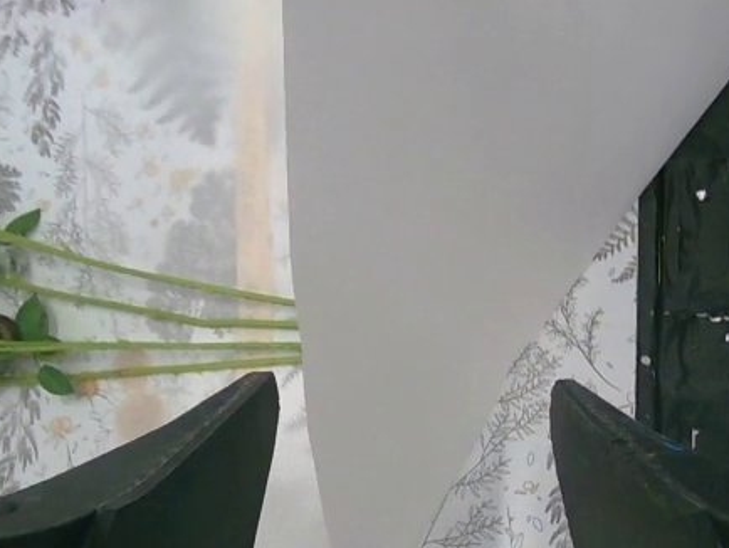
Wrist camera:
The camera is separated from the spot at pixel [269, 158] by 48.2 cm.
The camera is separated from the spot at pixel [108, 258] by 50.7 cm.
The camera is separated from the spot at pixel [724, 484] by 8.1 cm.
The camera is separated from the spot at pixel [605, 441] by 10.4 cm.
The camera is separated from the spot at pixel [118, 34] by 53.8 cm.
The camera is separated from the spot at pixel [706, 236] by 39.0 cm.
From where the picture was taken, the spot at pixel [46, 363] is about 50.5 cm away.
